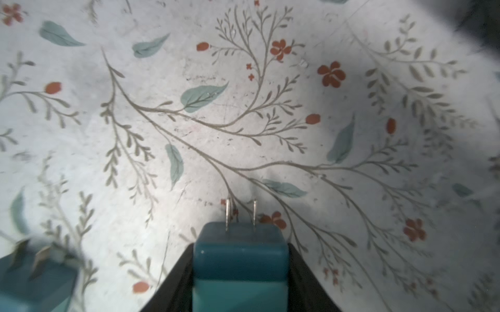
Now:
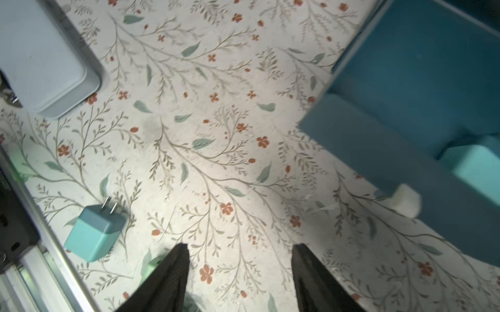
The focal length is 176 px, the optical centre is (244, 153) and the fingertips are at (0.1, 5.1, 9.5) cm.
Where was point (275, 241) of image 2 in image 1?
[378, 274]
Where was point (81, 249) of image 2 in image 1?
out of view
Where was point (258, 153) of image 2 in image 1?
[325, 101]
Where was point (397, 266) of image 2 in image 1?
out of view
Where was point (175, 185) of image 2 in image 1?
[162, 193]
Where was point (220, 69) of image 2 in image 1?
out of view
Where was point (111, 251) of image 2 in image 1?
out of view
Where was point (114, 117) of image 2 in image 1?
[6, 67]
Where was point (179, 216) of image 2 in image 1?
[179, 251]
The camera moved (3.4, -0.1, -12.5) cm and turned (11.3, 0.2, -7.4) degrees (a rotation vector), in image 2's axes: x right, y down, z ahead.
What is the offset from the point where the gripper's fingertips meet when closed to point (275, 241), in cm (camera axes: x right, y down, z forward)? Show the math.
Match in image 1: (378, 274)
Lens distortion: small
With the camera's turn undone = (378, 274) rotated by (-11.3, -0.2, 7.4) degrees = (381, 355)
Disparity in y = 355 - 241 = 114 px
Pixels from centre = 355 - 153 = 202 px
Depth = (focal length · move down - pixels from centre · move ahead) / disparity = (176 · (-0.1) - 202 · (-12.5)) / 114 = (-17.6 - (-2525)) / 114 = 2507.4 / 114 = 22.0 cm
Right of the camera ≈ 3.9 cm
Down from the camera ≈ 10.3 cm
From the fingertips = (right, down, depth) - fingertips = (3.9, 10.3, 22.0) - (0.1, 5.1, 9.5) = (3.8, 5.2, 12.5) cm
If I closed now, would that point be between the fingertips? no
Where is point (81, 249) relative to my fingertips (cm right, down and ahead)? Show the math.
Match in image 1: out of view, so can't triangulate
Depth by eye ≈ 19.0 cm
Right of the camera ≈ -17.7 cm
Down from the camera ≈ 9.7 cm
From the fingertips = (right, down, depth) - fingertips = (-17.7, 9.7, 19.0) - (0.1, 5.1, 9.5) = (-17.8, 4.6, 9.5) cm
If I closed now, would that point be between the fingertips? no
